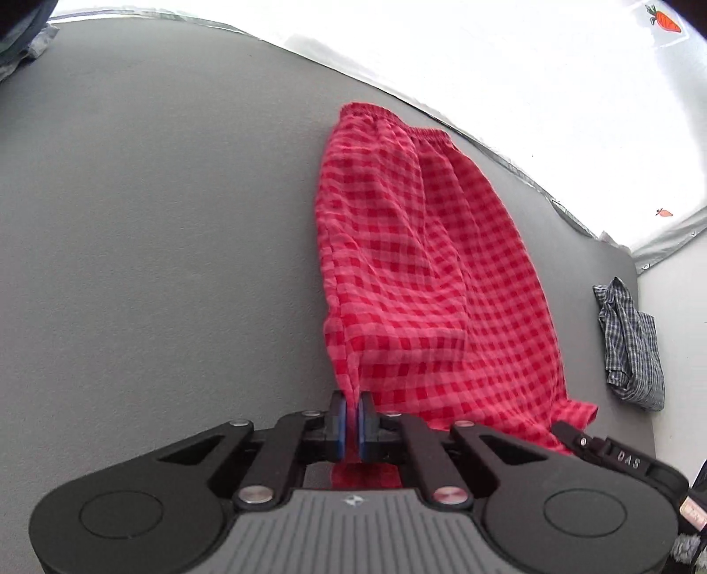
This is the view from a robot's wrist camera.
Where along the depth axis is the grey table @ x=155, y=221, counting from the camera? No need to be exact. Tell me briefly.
8 inches or so.
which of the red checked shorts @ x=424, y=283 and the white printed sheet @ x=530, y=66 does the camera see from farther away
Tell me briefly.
The white printed sheet, I'd say.
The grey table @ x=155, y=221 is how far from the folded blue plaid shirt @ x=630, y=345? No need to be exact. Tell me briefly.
About 25 inches apart.
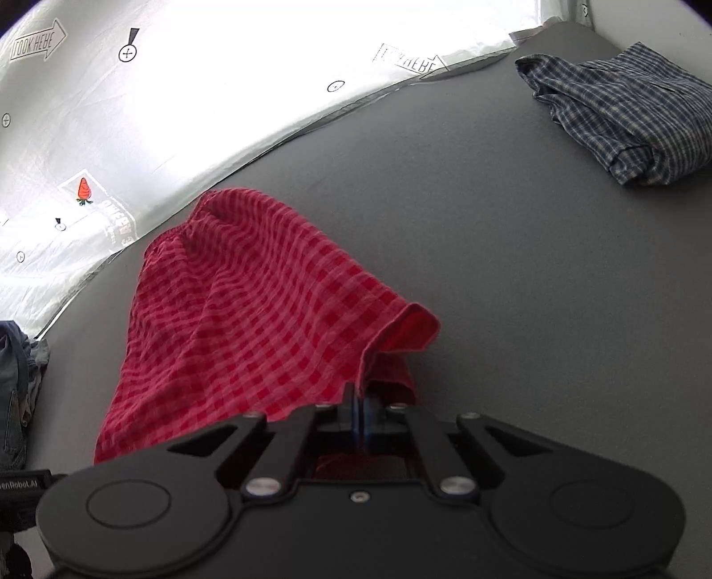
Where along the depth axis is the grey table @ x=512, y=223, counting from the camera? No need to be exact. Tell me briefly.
9 inches or so.
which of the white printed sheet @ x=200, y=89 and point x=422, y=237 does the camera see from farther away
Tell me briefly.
The white printed sheet @ x=200, y=89, I'd say.
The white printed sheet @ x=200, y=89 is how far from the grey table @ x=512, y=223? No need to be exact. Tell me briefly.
About 17 inches apart.
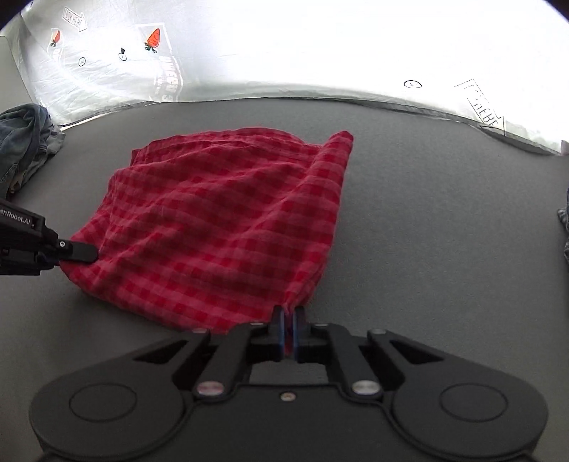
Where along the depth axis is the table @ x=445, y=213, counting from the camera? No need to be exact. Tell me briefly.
9 inches or so.
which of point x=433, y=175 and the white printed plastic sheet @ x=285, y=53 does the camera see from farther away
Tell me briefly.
The white printed plastic sheet @ x=285, y=53, I'd say.
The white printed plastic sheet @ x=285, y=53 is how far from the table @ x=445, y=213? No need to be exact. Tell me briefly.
About 13 inches apart.
